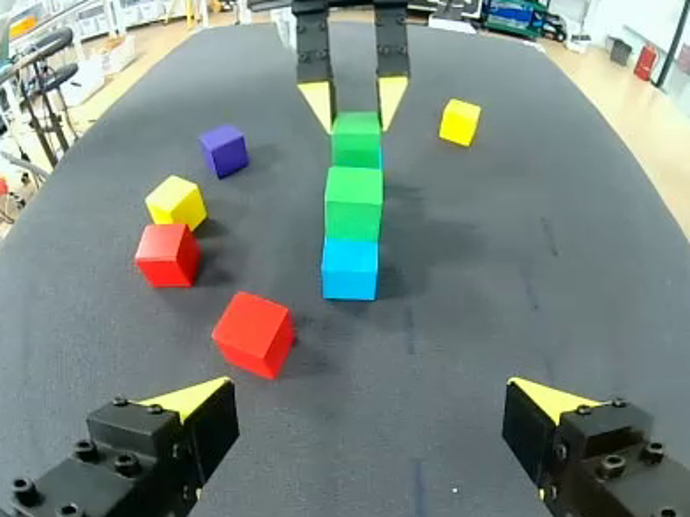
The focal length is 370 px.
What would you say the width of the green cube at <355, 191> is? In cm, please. 2.9 cm.
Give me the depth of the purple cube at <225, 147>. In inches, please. 10.6 in.
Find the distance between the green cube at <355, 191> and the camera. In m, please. 0.192 m.
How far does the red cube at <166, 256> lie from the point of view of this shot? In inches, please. 7.5 in.
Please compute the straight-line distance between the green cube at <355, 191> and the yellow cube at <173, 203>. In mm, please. 127 mm.
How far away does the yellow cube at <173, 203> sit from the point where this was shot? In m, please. 0.218 m.
